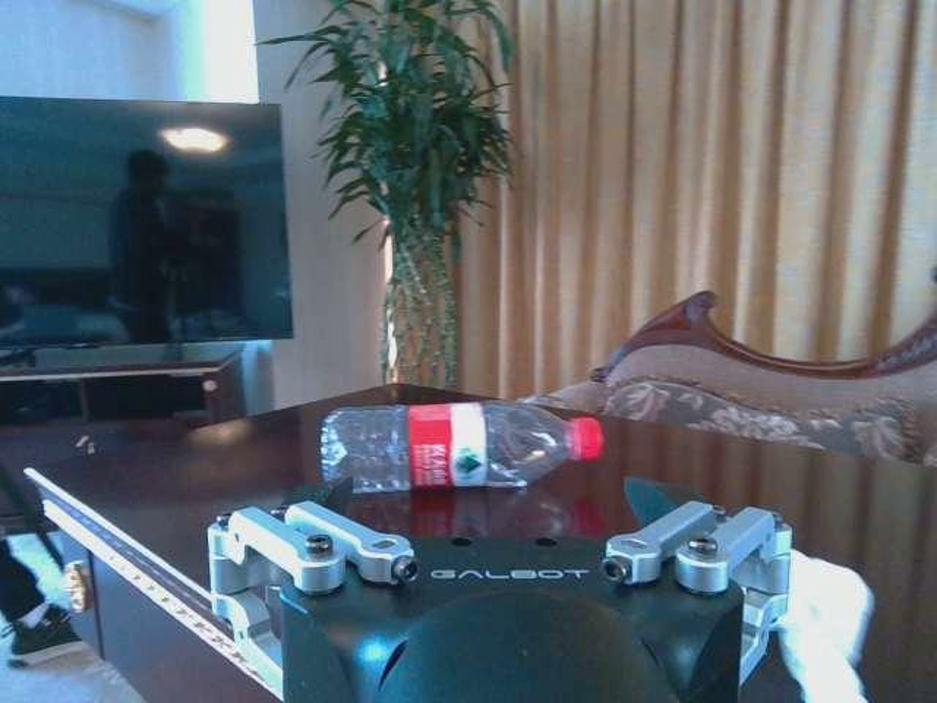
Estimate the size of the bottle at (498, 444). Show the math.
True span ≈ 20.8 cm
Edges: (321, 451), (602, 440)
Apparent span = √((602 - 321)² + (451 - 440)²) = 281 px
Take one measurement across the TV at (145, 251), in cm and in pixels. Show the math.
True span ≈ 91.6 cm
Edges: (145, 101), (145, 343)
Apparent span = 343 - 101 = 242 px
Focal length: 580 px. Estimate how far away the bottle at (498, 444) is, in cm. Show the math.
Distance from the camera = focal length · true span / apparent span = 580 · 20.8 / 281 = 42.9 cm
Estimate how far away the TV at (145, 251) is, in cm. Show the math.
Distance from the camera = focal length · true span / apparent span = 580 · 91.6 / 242 = 219.5 cm
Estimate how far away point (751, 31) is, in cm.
195.7
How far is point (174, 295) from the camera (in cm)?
226.1
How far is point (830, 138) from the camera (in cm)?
185.1
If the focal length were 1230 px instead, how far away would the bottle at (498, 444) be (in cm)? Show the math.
Distance from the camera = focal length · true span / apparent span = 1230 · 20.8 / 281 = 91.0 cm
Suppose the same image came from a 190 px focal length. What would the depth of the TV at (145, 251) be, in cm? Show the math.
Distance from the camera = focal length · true span / apparent span = 190 · 91.6 / 242 = 71.9 cm
